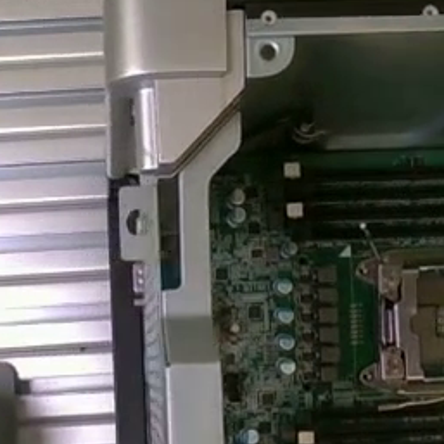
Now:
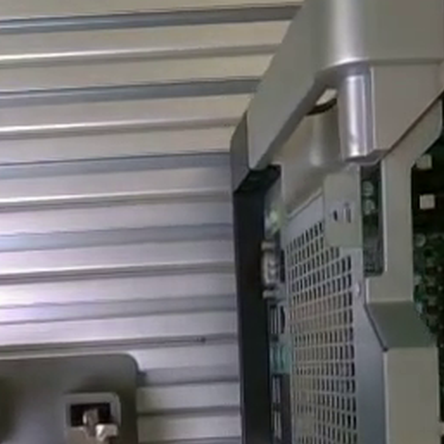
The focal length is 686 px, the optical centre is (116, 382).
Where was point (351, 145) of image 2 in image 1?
[145, 158]
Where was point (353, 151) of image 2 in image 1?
[146, 164]
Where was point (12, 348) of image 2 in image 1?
out of view
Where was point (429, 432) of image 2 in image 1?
out of view
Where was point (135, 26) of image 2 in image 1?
[14, 33]
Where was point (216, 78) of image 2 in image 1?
[95, 85]
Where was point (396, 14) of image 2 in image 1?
[179, 27]
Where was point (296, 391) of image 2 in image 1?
[151, 401]
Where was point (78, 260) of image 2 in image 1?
out of view
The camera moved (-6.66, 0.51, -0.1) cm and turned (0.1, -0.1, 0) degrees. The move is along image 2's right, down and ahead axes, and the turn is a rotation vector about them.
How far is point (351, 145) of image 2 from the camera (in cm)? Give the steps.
In image 1: (145, 158)
Lens distortion: small
Without the rotation = (145, 158) rotated by (-0.1, 0.1, 0) degrees = (146, 159)
Shift in x = 146 - 351 = -205 px
Pixels from centre = 146 - 116 = 30 px
Depth = (focal length * move right - pixels from centre * move ahead) / shift = (686 * (-6.66) - 30 * (-0.1)) / (-205) = (-4568.76 - (-3)) / (-205) = -4565.76 / (-205) = 22.3 cm
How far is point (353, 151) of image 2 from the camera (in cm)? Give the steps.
In image 1: (146, 164)
Lens distortion: small
Without the rotation = (146, 164) rotated by (-0.1, 0.1, 0) degrees = (147, 165)
Shift in x = 147 - 353 = -206 px
Pixels from centre = 147 - 116 = 31 px
Depth = (focal length * move right - pixels from centre * move ahead) / shift = (686 * (-6.66) - 31 * (-0.1)) / (-206) = (-4568.76 - (-3.1)) / (-206) = -4565.66 / (-206) = 22.2 cm
